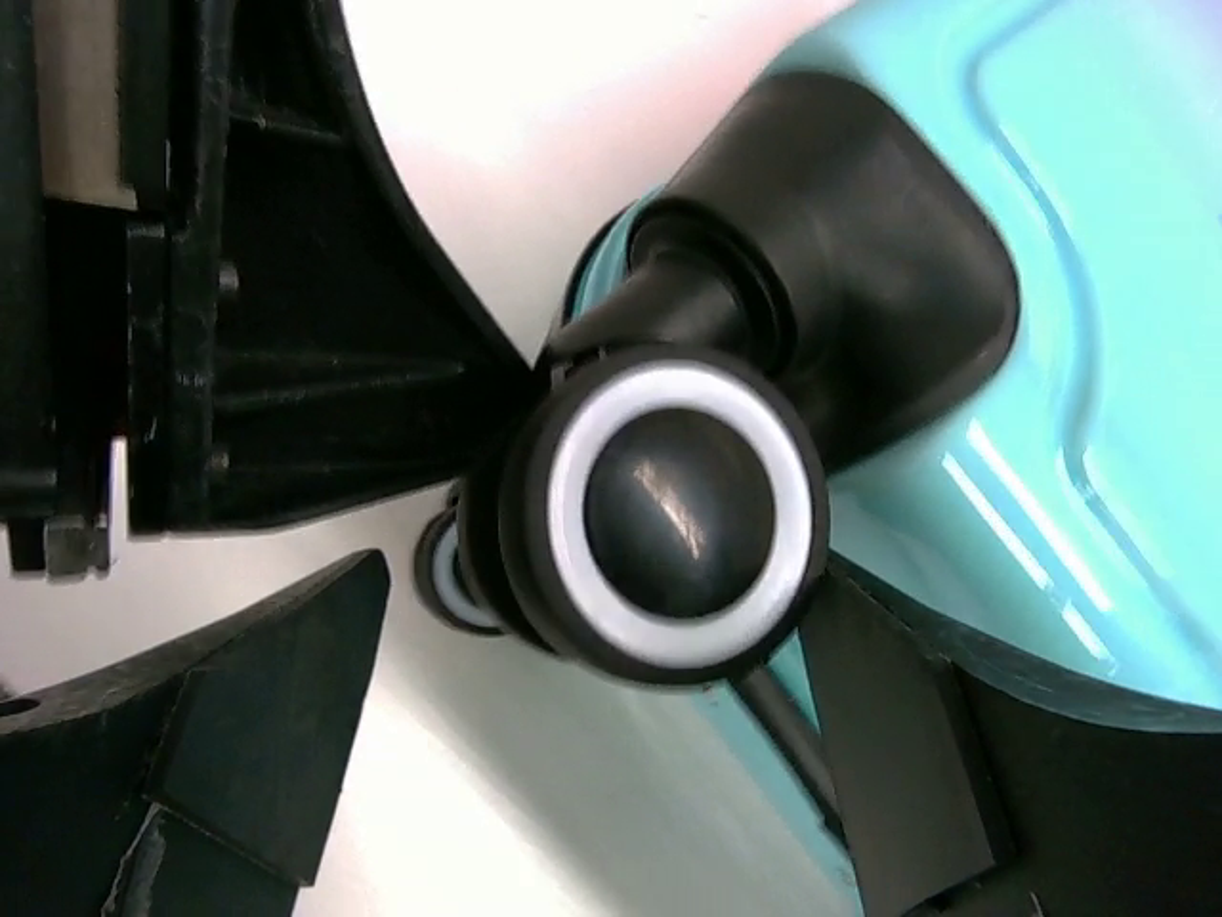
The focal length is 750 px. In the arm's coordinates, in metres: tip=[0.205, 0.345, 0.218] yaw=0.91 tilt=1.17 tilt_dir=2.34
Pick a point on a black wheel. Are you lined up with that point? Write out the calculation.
Black wheel: at (443, 593)
Going straight down, the gripper lands at: (591, 563)
Error right in the image ≈ -0.013 m
Error up in the image ≈ 0.012 m (measured in the arm's xy plane; from this camera angle, the point appears below the landing spot)
Image right, in the arm's axes = (cos(yaw), sin(yaw)) = (cos(0.91), sin(0.91)) = (0.614, 0.790)
Image up, in the arm's axes = (-sin(yaw), cos(yaw)) = (-0.790, 0.614)
Move = error right × image right + error up × image up = -0.013 × (0.614, 0.790) + 0.012 × (-0.790, 0.614) = (-0.017, -0.003) m
Goal = tip + move = (0.205, 0.345) + (-0.017, -0.003) = (0.188, 0.342) m
Length of the move = √((-0.017)² + (-0.003)²) = 0.017 m
Lined up (within 0.02 m)? 0.017 < 0.02, so yes
